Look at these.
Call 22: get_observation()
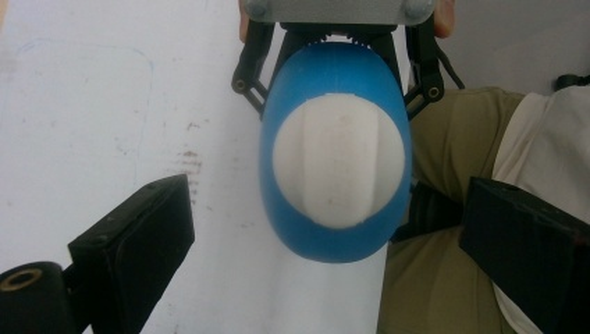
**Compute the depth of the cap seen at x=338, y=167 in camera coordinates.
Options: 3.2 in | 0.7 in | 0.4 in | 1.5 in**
3.2 in

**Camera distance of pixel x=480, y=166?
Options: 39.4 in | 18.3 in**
18.3 in

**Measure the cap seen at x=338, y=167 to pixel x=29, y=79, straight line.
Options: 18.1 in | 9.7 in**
18.1 in

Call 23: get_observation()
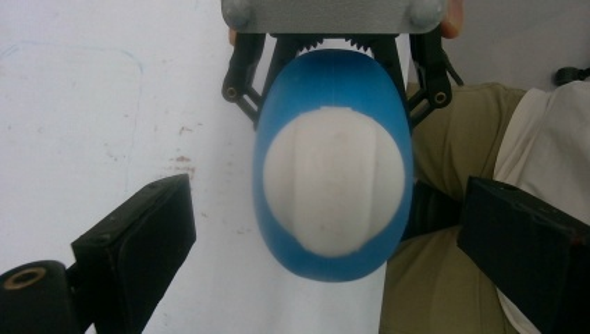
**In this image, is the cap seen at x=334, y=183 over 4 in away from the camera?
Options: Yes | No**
No

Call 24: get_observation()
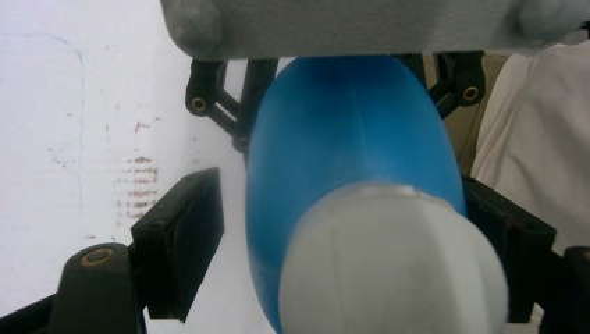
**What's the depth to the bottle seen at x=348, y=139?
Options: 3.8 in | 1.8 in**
1.8 in

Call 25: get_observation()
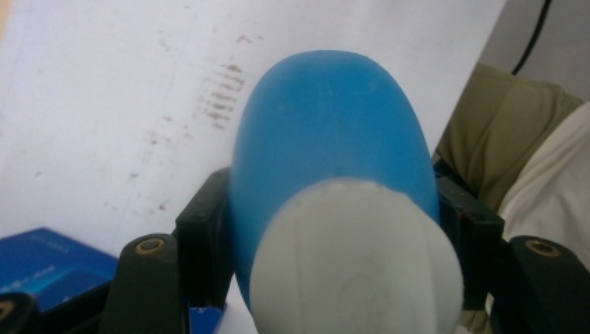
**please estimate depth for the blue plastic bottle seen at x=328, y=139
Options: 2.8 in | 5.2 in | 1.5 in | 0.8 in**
2.8 in

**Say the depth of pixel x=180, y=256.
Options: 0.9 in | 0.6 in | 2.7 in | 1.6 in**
2.7 in

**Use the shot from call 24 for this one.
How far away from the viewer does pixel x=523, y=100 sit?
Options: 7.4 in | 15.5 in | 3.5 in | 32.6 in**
15.5 in

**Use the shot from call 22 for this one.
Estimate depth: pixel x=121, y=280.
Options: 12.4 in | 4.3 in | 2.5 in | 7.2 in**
2.5 in

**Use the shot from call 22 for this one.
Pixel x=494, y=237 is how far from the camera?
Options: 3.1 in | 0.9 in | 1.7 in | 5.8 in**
3.1 in

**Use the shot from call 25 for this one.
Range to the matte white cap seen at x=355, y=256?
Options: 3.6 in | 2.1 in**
2.1 in

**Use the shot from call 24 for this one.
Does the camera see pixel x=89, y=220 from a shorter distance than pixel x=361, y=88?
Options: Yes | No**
No

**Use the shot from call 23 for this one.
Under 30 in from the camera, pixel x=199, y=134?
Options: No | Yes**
Yes

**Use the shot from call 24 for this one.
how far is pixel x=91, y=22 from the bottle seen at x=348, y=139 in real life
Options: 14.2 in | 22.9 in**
14.2 in

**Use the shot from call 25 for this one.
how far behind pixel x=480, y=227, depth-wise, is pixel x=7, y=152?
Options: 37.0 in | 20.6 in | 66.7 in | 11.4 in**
11.4 in

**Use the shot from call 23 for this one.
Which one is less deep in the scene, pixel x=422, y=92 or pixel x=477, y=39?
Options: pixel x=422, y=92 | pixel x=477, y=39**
pixel x=422, y=92

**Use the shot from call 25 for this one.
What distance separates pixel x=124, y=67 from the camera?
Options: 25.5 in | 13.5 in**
13.5 in

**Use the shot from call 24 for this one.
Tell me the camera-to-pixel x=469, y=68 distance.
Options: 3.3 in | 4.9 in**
3.3 in

